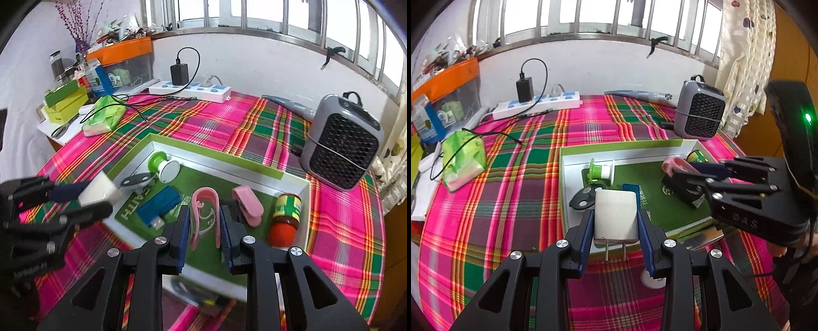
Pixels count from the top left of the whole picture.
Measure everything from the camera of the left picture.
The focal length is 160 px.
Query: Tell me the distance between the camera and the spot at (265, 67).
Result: 41.7 centimeters
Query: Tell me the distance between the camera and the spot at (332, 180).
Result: 17.2 centimeters
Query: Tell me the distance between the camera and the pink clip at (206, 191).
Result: 12.1 centimeters
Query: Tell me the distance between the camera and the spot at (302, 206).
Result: 15.3 centimeters
